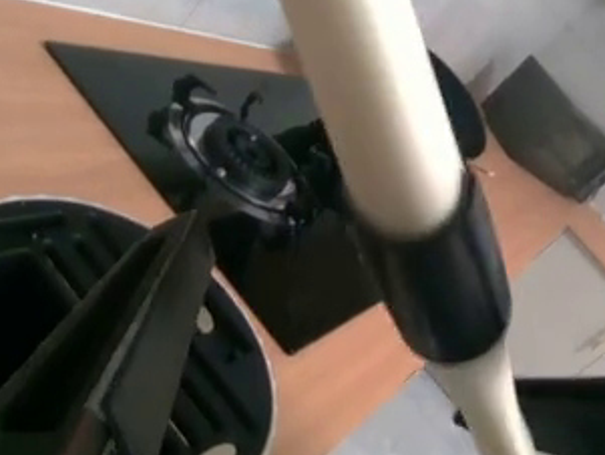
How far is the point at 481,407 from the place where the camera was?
0.113m

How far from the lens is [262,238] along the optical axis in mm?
669

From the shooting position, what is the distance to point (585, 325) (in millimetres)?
1763

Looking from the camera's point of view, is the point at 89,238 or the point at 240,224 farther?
the point at 240,224

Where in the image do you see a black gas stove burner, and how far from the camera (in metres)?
(234,149), 0.713 metres

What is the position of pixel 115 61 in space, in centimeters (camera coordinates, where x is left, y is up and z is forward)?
(18.2, 16.5, 70.0)

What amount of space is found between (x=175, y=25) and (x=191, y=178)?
0.922ft

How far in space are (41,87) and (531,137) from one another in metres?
1.466

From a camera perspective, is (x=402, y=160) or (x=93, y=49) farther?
(x=93, y=49)

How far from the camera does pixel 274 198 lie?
70.6cm

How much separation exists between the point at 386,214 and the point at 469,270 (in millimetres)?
16

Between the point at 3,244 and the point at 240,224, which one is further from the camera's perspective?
the point at 240,224

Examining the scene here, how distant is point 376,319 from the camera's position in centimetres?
69.7

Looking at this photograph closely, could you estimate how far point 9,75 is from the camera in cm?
58.3

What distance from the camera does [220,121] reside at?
2.390 ft

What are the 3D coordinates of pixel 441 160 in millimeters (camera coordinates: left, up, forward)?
(-18, 9, 85)

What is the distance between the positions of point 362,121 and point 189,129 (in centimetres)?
62.7

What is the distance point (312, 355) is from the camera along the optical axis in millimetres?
594
